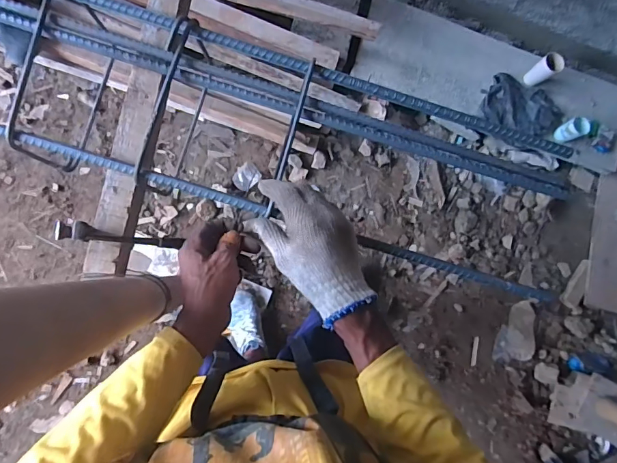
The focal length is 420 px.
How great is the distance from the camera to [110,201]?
51.4 centimetres

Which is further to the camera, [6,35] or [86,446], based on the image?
[6,35]

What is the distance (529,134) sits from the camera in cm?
169.2

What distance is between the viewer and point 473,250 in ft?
5.639

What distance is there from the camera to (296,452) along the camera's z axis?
341 millimetres

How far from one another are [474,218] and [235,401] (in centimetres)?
147.6

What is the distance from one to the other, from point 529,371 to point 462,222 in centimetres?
66.3

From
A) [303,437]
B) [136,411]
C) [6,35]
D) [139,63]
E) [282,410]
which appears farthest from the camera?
[6,35]

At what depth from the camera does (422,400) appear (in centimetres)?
41.1

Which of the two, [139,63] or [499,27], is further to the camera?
[499,27]

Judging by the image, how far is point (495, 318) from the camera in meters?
1.705

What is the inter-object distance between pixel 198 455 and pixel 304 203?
0.257 metres

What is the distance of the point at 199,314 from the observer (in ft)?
1.430

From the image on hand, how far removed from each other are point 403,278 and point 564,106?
1.098 metres

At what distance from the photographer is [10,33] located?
145.8 centimetres

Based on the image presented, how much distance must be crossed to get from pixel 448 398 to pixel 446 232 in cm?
65.3

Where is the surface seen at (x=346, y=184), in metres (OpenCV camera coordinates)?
(0.148, -0.182, 1.641)

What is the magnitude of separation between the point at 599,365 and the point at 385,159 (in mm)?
1280

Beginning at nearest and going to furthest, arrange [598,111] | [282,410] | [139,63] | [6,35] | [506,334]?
[282,410]
[139,63]
[6,35]
[506,334]
[598,111]

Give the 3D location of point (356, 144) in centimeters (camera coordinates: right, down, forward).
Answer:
(18.8, -33.9, 164.2)

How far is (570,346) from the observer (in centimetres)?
177.3

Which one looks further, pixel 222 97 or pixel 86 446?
pixel 222 97

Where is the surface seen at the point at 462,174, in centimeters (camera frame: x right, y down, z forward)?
(64.1, -23.7, 174.6)
